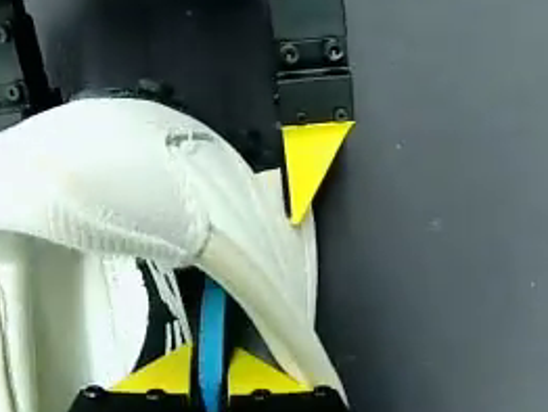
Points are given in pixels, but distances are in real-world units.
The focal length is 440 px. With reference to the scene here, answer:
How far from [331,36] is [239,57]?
6.1cm

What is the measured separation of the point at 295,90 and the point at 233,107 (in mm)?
54

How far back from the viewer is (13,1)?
11.1 cm

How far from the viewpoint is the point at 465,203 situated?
0.509 ft

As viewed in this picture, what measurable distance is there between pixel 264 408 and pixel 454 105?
12.6cm

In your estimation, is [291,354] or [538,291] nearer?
[291,354]

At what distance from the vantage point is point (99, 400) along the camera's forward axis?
83 millimetres

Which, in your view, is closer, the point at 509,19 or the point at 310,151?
the point at 310,151

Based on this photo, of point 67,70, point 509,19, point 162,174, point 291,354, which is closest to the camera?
point 162,174

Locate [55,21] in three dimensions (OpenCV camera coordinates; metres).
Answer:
(-0.098, -0.085, 0.170)

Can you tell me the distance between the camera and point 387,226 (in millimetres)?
159

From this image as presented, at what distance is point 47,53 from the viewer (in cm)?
17.1

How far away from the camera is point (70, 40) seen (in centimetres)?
17.0

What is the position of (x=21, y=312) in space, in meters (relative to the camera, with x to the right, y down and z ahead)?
(-0.062, 0.028, 0.094)

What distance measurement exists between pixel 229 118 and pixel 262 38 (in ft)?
0.11

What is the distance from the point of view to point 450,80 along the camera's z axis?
0.503 ft

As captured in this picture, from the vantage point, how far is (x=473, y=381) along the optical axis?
0.515 feet

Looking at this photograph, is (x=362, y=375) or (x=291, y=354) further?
(x=362, y=375)

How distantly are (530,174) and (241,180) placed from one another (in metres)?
0.12

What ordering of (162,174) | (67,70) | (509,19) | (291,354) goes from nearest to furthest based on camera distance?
(162,174)
(291,354)
(509,19)
(67,70)

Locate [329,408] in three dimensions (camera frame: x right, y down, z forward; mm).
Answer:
(13, 43, 86)

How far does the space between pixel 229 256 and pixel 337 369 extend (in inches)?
3.82

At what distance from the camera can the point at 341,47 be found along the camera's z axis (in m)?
0.11
